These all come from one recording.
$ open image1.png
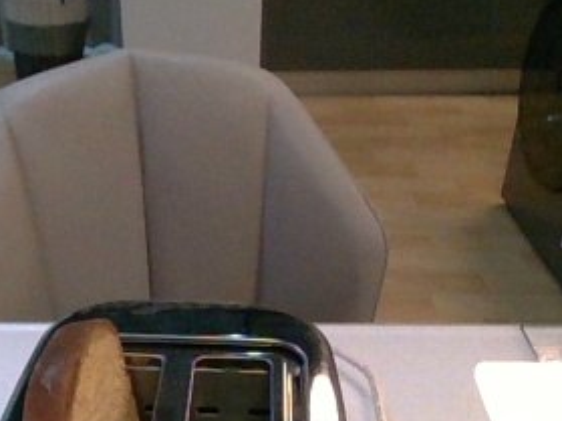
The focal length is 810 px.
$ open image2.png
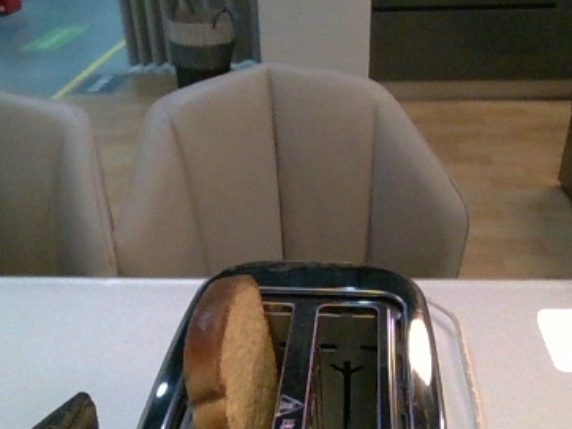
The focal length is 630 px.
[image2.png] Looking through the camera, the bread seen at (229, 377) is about 11.4in away.
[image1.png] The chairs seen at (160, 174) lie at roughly 36.2in from the camera.
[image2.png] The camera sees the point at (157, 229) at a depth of 32.7in.
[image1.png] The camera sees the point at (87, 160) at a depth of 34.7in.
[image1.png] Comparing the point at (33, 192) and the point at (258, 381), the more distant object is the point at (33, 192).
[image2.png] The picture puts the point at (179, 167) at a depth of 34.0in.
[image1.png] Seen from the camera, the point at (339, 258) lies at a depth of 35.7in.
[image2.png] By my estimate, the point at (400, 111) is 36.5in from the camera.
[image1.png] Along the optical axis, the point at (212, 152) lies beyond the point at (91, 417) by 24.4in.
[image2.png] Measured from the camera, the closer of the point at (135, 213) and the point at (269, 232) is the point at (135, 213).
